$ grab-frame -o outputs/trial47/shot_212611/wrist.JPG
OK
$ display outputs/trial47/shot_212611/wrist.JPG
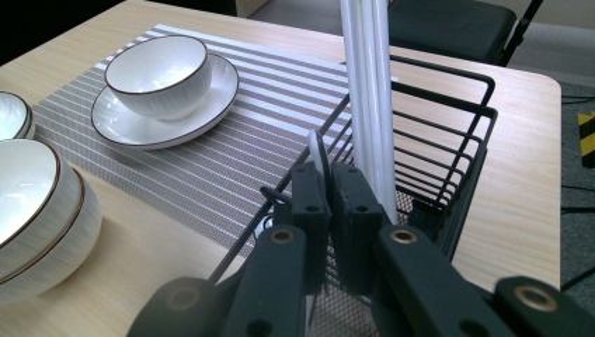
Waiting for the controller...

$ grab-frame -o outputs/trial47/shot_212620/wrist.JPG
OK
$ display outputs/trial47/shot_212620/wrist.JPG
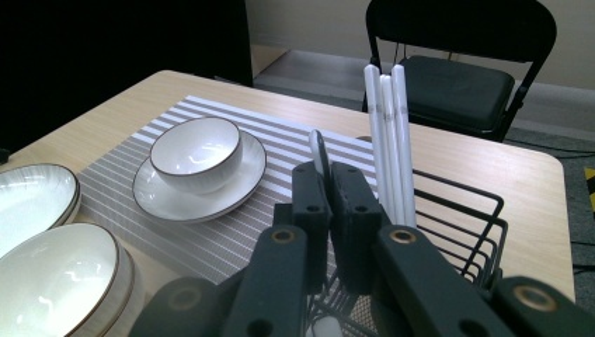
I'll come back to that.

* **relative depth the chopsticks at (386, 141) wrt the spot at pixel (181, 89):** -45 centimeters
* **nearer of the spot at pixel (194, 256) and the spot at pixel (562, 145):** the spot at pixel (194, 256)
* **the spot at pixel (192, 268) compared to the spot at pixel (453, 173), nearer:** the spot at pixel (192, 268)
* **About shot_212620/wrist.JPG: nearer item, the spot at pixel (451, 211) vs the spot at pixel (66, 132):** the spot at pixel (451, 211)
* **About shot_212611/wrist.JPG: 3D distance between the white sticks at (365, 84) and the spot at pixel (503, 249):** 19 centimeters
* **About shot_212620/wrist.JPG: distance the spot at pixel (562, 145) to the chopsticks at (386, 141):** 160 centimeters
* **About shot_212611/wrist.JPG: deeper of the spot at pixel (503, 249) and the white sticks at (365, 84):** the spot at pixel (503, 249)
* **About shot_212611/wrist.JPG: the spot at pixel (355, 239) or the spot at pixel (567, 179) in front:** the spot at pixel (355, 239)
